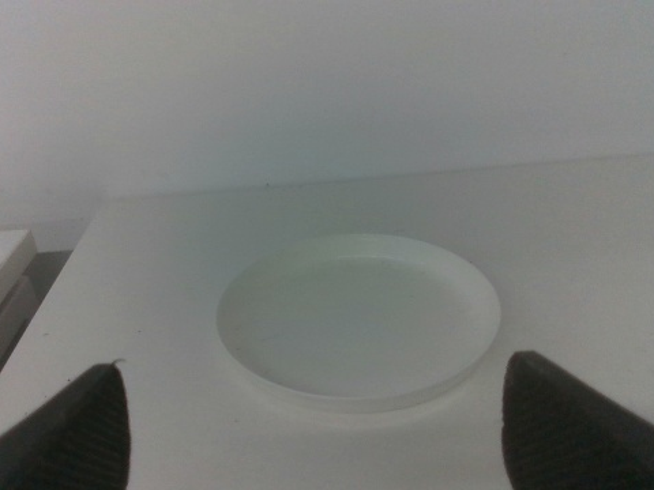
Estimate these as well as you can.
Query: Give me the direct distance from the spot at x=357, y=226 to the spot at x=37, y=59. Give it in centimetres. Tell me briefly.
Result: The distance from the spot at x=357, y=226 to the spot at x=37, y=59 is 33.0 centimetres.
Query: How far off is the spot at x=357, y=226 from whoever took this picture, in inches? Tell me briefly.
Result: The z-distance from the camera to the spot at x=357, y=226 is 21.2 inches.
